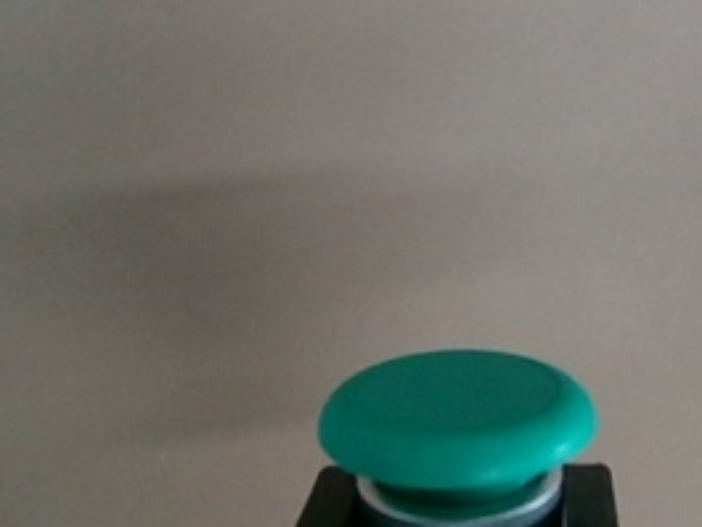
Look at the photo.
Between the surface at (41, 422) and the button at (456, 462), how far is it? Tell me briefly.
Around 228mm.

How far does the camera sit from the surface at (443, 385)? Tell me briefly.
Looks like 149mm.

how far away is the surface at (266, 149) from the camera in this shot
Tell me briefly.
I'd say 295mm.

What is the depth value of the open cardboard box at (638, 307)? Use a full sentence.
I don't see any open cardboard box in this image.

